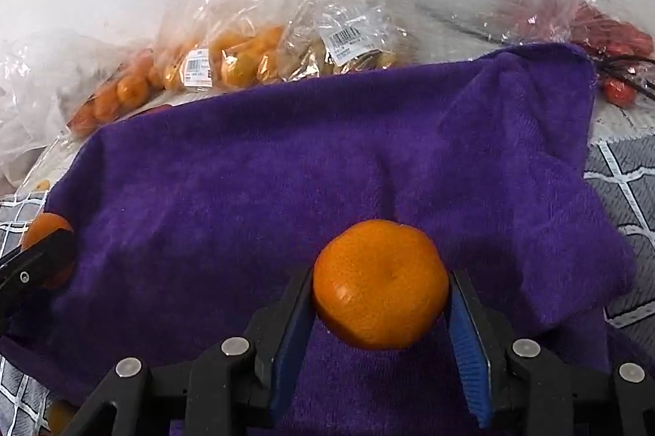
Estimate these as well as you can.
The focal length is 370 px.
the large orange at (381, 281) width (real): 41mm.
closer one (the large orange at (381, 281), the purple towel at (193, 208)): The large orange.
